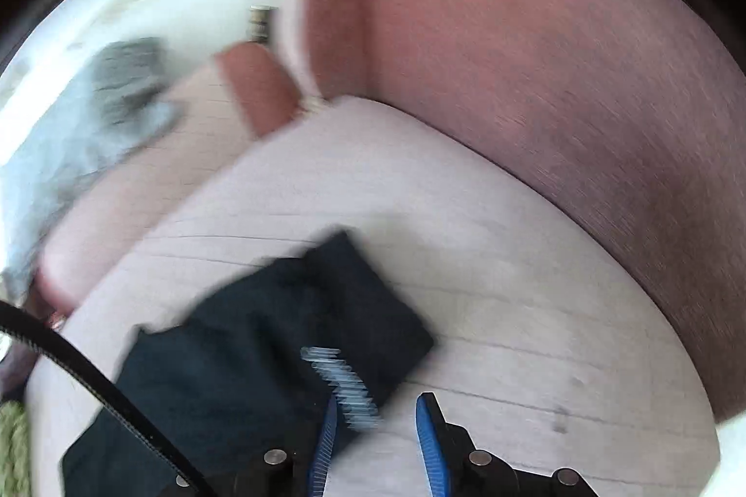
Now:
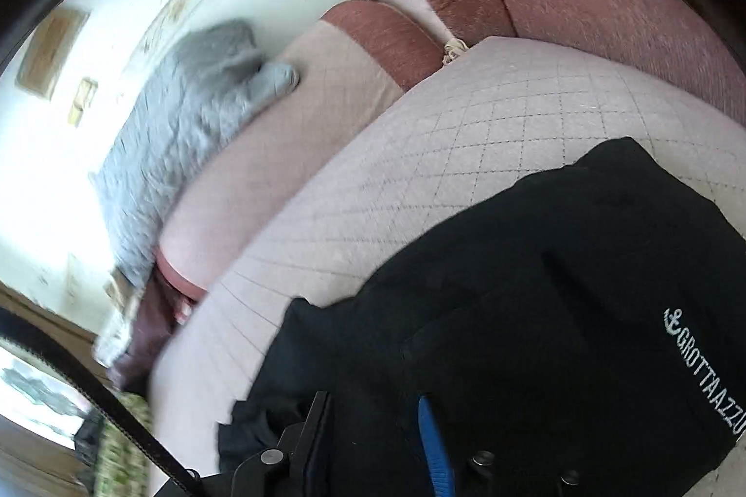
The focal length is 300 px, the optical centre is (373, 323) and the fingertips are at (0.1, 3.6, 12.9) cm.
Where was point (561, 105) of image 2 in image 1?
[349, 184]
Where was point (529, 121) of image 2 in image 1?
[318, 197]
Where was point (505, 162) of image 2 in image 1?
[283, 231]
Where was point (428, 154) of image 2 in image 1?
[241, 216]
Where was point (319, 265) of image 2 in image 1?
[155, 299]
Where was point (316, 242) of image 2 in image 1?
[155, 279]
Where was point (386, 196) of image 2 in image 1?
[205, 248]
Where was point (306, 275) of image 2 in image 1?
[147, 306]
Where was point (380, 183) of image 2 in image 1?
[205, 235]
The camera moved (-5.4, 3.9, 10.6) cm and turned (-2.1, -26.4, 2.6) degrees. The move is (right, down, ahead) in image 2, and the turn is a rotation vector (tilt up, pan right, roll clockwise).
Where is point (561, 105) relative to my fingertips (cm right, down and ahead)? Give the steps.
Match in image 1: (349, 184)
Lens distortion: too large to triangulate
Depth ~ 16.0 cm
Right of the camera ~ 15.6 cm
Down from the camera ~ -18.0 cm
From the fingertips = (right, down, depth) - fingertips = (15.6, -18.0, 16.0) - (0.1, 3.6, 12.9) = (15.5, -21.6, 3.1) cm
Would closing now pinch that exact spot? no
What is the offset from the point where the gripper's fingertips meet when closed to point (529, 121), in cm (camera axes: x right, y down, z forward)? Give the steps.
Match in image 1: (318, 197)
Lens distortion: too large to triangulate
Depth ~ 17.7 cm
Right of the camera ~ 12.7 cm
Down from the camera ~ -16.4 cm
From the fingertips = (right, down, depth) - fingertips = (12.7, -16.4, 17.7) - (0.1, 3.6, 12.9) = (12.6, -20.0, 4.8) cm
Would closing now pinch that exact spot? no
